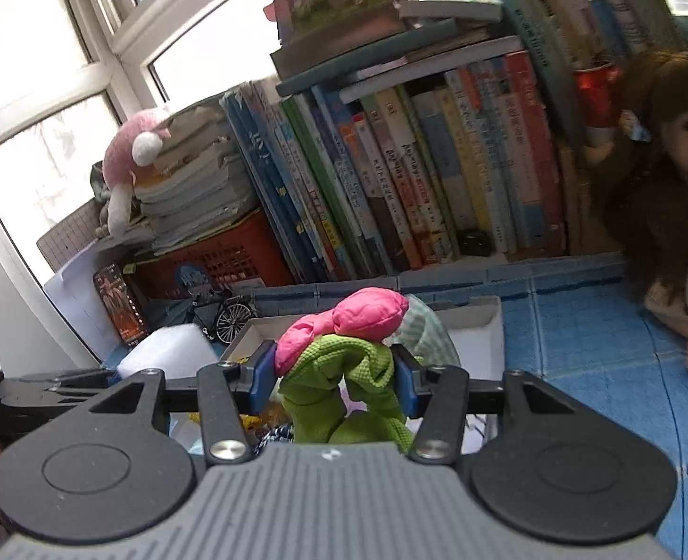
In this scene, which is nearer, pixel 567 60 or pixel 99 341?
pixel 567 60

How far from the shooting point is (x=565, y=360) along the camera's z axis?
0.24 m

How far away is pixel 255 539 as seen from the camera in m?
0.04

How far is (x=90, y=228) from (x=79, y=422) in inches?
27.49

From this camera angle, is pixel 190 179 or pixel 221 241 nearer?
pixel 190 179

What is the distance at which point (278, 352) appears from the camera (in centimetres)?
12.6

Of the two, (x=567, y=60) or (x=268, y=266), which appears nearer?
(x=567, y=60)

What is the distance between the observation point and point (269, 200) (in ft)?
1.42

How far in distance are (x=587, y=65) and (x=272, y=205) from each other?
41.0cm

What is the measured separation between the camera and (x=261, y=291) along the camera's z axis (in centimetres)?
49.0

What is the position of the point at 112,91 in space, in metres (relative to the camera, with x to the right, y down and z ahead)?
(-0.528, -0.426, 0.589)

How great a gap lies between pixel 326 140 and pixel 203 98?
7.31 inches

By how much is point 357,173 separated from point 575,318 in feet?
0.94

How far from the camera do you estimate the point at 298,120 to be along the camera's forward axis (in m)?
0.38

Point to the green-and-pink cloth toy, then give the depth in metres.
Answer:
[341, 355], 0.123 metres

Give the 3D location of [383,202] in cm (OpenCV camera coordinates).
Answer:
(4.9, -9.4, 42.0)

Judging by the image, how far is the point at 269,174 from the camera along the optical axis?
408 mm

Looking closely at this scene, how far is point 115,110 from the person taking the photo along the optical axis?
62.1 centimetres
